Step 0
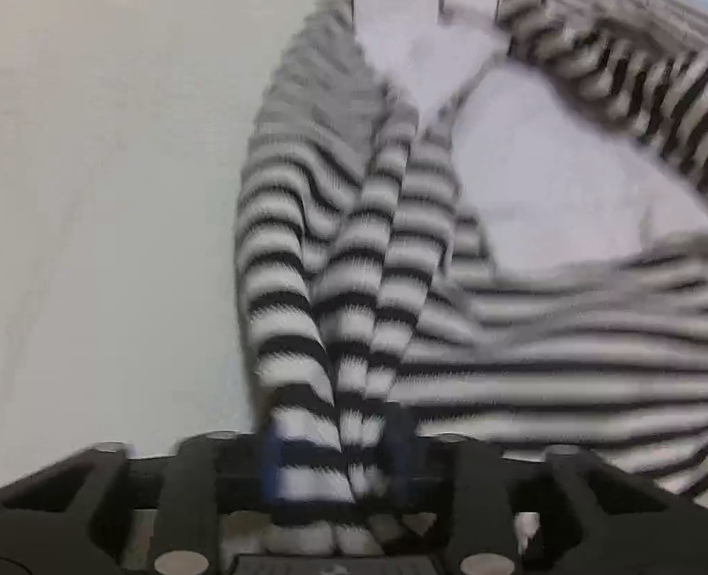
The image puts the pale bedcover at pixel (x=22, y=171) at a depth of 18.7 centimetres.
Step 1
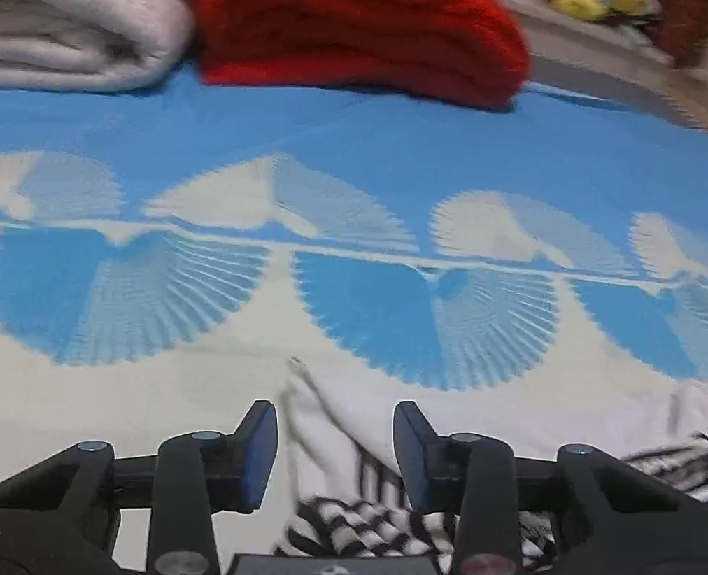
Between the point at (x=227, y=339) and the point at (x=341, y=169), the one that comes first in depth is the point at (x=227, y=339).
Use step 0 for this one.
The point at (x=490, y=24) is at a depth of 27.1 centimetres.
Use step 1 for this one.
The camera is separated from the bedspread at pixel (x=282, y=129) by 64.8 centimetres.
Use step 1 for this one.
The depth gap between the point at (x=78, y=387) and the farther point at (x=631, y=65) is 100.0 centimetres.
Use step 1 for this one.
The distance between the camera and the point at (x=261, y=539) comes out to 27.0 centimetres.
